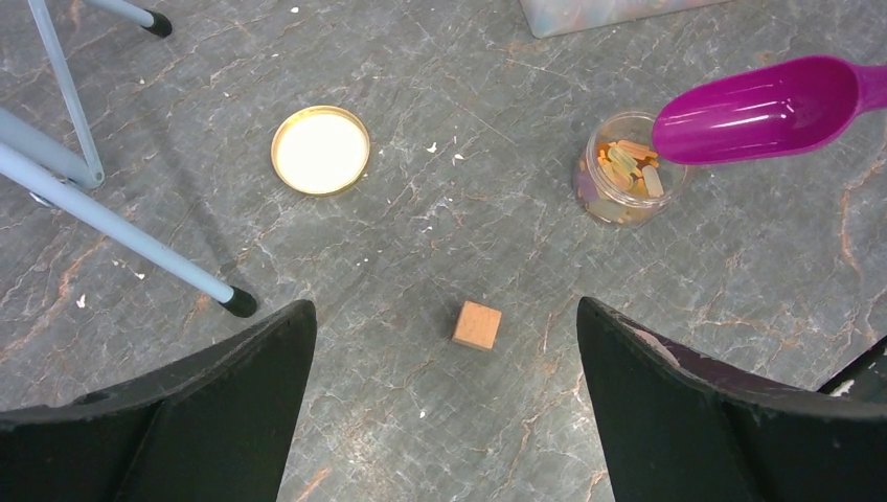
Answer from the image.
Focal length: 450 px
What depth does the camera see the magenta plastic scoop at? 0.287 m
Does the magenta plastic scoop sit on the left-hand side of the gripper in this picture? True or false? false
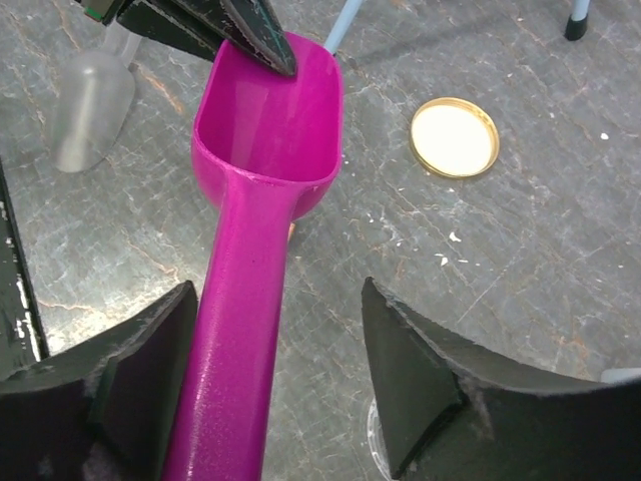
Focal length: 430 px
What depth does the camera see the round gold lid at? 0.416 m
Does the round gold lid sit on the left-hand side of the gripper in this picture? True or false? false
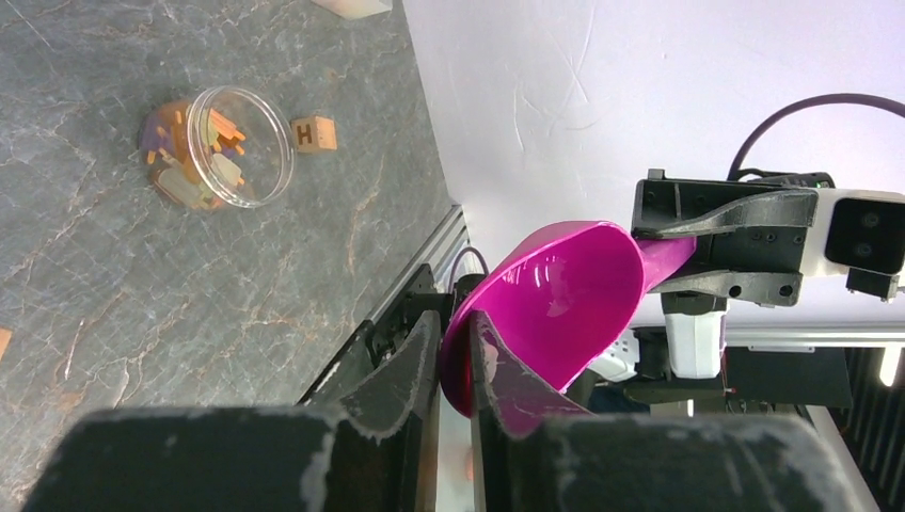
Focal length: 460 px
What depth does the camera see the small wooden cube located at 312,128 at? 0.438 m
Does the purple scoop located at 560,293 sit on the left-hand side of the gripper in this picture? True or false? false
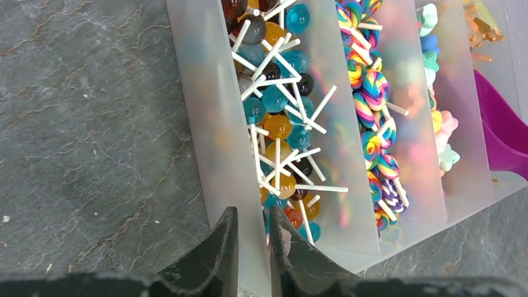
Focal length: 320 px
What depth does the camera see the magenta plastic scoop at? 0.248 m
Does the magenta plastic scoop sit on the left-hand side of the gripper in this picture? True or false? false
